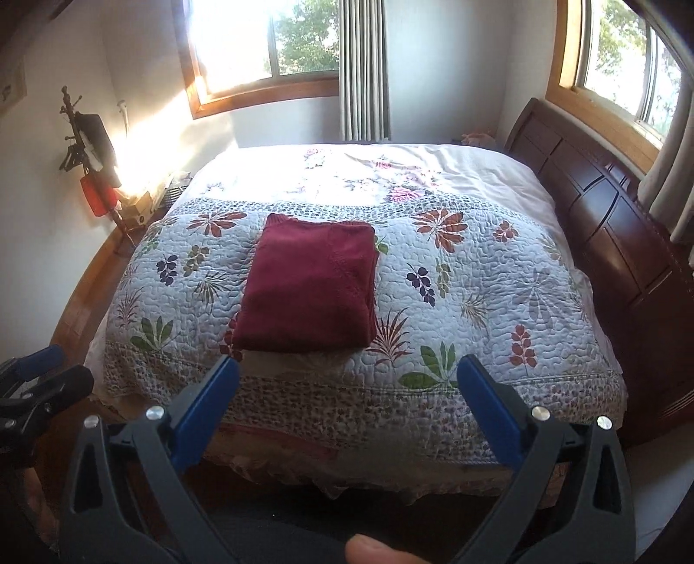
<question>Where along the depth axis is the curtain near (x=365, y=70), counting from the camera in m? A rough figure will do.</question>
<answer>~1.4m.</answer>
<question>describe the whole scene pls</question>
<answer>A bedroom with a bed covered in a patterned quilt, with a folded dark red cloth lying on top. There's a dark wooden headboard on the right, two wood-framed windows with light curtains, and a stand with things hanging on it by the left wall. Black and blue gripper parts show along the bottom of the view.</answer>
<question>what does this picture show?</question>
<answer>A folded dark red cloth on a made bed in a sunlit bedroom, with gripper jaws in the foreground.</answer>
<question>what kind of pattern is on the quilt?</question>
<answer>It has colorful leaves and plant sprigs on a white background.</answer>
